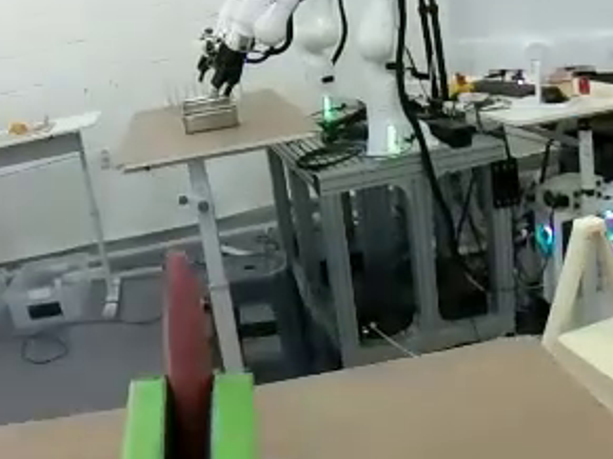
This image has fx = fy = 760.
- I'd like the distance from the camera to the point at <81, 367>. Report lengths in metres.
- 3.087 metres
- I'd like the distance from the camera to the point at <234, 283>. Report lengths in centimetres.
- 247.5 centimetres
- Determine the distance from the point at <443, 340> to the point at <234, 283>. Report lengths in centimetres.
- 71.8 centimetres
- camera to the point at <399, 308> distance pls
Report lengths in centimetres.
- 256.0 centimetres
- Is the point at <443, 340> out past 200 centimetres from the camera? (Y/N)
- Y
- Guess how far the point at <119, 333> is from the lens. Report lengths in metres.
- 3.386 metres
